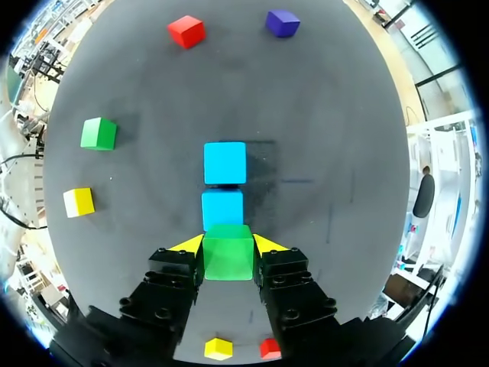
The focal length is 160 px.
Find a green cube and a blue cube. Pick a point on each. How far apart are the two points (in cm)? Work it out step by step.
Green cube: pixel (228, 244), depth ≈ 8.7 cm
Blue cube: pixel (225, 158), depth ≈ 11.4 cm
Offset across the image ≈ 5.2 cm
Depth offset = 11.4 − 8.7 = 2.7 cm
Total distance = √(offset across the image² + depth offset²) = √(5.2² + 2.7²) = 5.9 cm
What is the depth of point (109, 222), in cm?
14.1
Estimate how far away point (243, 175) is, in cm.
11.5
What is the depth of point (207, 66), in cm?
14.0
